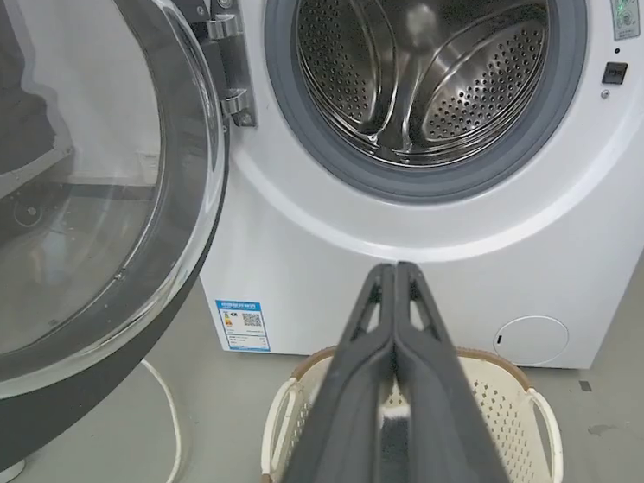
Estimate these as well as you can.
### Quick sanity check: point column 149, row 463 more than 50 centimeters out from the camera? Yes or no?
Yes.

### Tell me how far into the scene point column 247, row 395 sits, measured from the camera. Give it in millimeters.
Looking through the camera, point column 247, row 395 is about 694 millimeters away.

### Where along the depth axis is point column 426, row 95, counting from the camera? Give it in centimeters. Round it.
The z-distance from the camera to point column 426, row 95 is 81 centimeters.

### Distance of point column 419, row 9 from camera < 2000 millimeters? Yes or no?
Yes.

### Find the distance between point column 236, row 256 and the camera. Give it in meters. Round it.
Point column 236, row 256 lies at roughly 0.62 meters from the camera.

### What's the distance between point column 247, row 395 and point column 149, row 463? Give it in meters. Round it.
Point column 247, row 395 and point column 149, row 463 are 0.15 meters apart.

